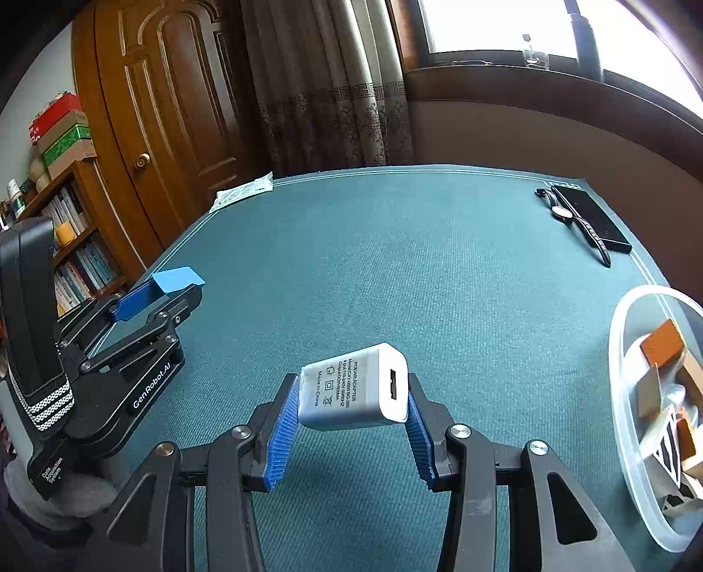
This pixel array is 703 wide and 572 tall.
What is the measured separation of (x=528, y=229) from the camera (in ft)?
0.842

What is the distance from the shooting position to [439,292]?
216 mm

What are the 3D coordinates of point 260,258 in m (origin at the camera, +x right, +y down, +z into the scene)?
(-0.112, -0.063, 0.309)

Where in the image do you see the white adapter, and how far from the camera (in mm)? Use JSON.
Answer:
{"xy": [356, 390], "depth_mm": 96}

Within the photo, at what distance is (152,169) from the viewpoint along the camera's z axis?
78.0 centimetres

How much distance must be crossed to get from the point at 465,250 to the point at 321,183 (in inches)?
12.41

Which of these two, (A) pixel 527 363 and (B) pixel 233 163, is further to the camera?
(B) pixel 233 163

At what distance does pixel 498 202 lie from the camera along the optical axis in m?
0.309

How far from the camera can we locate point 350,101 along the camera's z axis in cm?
69.3

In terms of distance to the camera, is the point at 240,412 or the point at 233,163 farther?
the point at 233,163

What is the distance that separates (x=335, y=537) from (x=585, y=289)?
0.275 metres

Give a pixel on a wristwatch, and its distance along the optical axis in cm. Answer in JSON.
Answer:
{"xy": [567, 218], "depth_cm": 25.1}

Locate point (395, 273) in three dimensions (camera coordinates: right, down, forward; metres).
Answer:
(0.038, -0.034, 0.243)

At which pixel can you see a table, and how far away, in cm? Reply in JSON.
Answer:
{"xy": [396, 264], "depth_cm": 25.1}

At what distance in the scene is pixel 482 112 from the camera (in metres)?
0.518

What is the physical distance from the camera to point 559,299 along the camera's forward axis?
0.599 ft

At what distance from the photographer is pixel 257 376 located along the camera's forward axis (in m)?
0.191

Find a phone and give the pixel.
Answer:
(593, 218)

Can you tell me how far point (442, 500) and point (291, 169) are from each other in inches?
44.54

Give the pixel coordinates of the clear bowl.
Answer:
(624, 352)

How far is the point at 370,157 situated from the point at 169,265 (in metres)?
0.692

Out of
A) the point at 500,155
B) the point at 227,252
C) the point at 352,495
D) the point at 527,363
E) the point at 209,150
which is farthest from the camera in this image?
the point at 209,150
